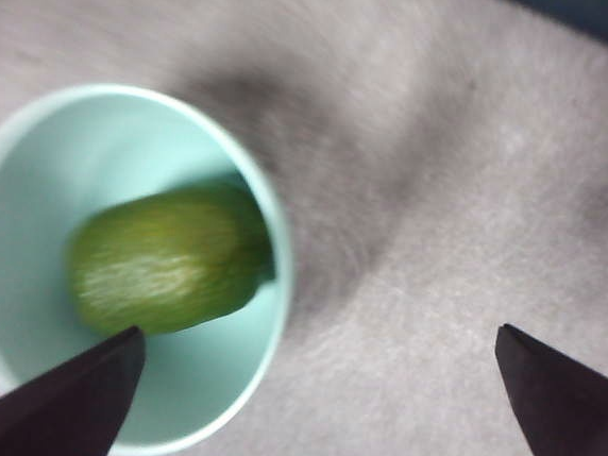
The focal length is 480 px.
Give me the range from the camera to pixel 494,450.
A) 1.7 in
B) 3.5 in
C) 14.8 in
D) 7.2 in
D) 7.2 in
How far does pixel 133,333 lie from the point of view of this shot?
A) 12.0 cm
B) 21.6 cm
A) 12.0 cm
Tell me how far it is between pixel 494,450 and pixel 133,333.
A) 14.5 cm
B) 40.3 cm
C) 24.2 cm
A) 14.5 cm
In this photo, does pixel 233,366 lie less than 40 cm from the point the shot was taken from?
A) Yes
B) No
A) Yes
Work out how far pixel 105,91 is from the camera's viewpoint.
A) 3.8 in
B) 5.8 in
B) 5.8 in
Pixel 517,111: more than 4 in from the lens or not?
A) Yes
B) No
A) Yes
